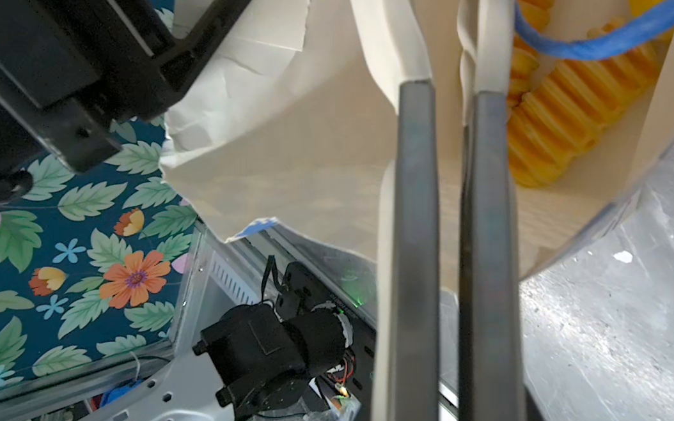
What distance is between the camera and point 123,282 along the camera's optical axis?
72.8cm

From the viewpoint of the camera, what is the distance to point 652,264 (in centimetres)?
28.6

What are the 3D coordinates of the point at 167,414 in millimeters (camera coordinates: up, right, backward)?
(-144, -122, -393)

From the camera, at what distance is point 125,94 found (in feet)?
0.53

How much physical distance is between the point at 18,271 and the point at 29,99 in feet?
1.91

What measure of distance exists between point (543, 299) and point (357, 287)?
0.22 metres

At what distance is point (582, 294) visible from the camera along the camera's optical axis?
0.33 meters

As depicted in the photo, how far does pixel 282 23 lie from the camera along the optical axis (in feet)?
0.62

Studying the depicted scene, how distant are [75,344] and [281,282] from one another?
328 millimetres

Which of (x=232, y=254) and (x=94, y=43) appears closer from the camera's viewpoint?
(x=94, y=43)

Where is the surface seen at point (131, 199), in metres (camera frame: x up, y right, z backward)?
(0.020, -0.266, -0.673)

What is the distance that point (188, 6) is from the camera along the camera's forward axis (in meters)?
0.18

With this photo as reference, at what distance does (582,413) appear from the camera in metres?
0.34

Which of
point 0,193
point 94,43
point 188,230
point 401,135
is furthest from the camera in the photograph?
point 188,230

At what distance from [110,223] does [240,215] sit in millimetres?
567

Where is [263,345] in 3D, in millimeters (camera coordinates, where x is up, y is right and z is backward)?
(-113, -60, -435)

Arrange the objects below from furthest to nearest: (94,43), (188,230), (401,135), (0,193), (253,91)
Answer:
(188,230), (253,91), (0,193), (94,43), (401,135)

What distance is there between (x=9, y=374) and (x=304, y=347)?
433mm

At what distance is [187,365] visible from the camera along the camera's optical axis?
41.5cm

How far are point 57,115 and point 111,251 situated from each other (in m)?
0.60

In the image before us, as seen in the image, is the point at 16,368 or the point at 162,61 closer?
the point at 162,61

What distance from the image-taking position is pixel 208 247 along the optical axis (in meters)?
0.73

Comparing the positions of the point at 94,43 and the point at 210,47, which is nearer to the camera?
the point at 94,43
